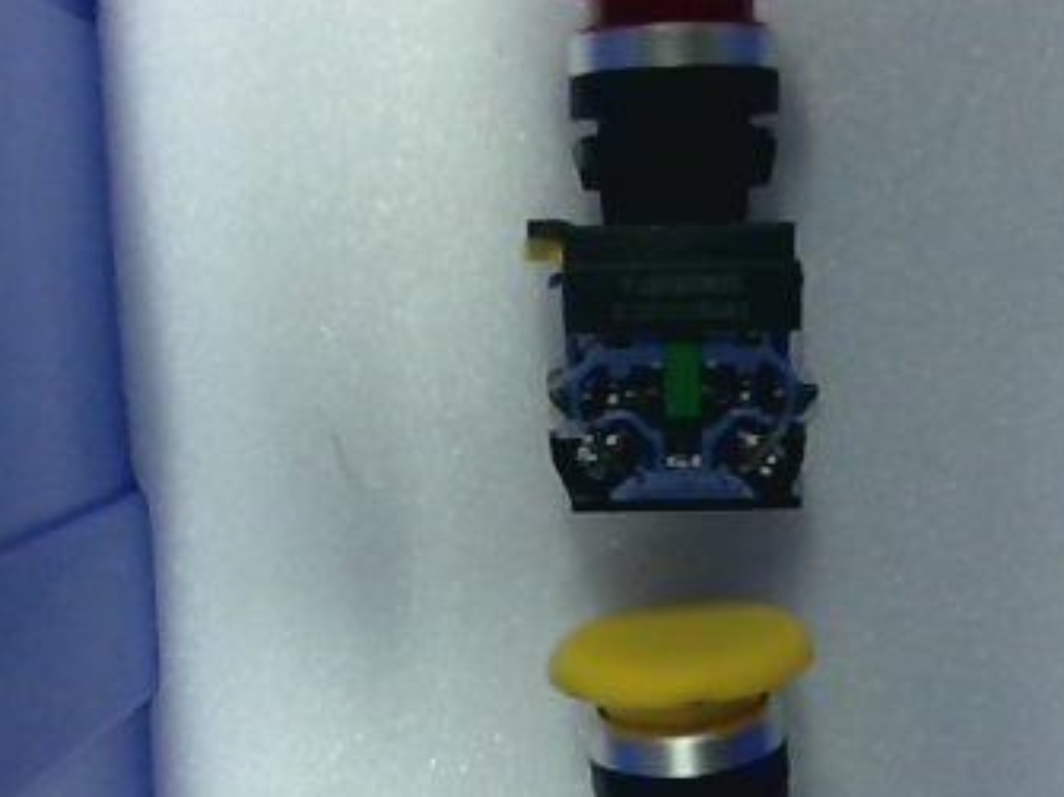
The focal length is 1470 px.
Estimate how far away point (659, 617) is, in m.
0.229
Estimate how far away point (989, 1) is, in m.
0.224
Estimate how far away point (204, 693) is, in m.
0.238
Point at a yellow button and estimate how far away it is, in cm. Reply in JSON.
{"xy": [659, 665], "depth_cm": 21.1}
